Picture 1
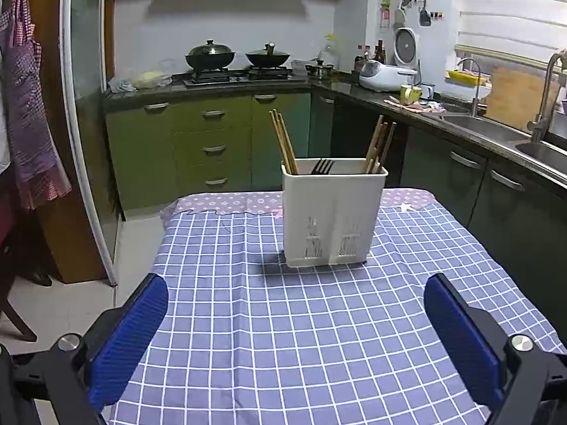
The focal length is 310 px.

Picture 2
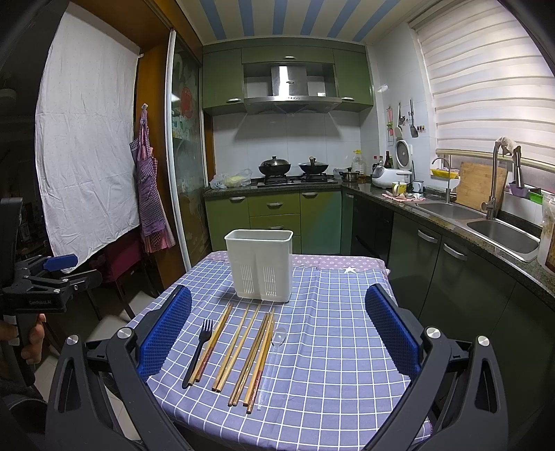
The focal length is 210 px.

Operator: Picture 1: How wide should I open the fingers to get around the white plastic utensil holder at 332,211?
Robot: 13.8 centimetres.
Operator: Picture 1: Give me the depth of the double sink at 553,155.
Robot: 88.4 centimetres.
